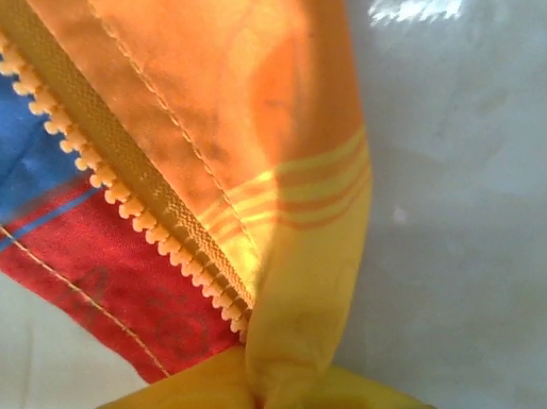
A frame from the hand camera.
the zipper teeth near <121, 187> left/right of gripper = Left
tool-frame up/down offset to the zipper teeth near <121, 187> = Up 43 millimetres
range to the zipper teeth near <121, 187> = 76 millimetres
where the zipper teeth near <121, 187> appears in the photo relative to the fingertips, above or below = Above
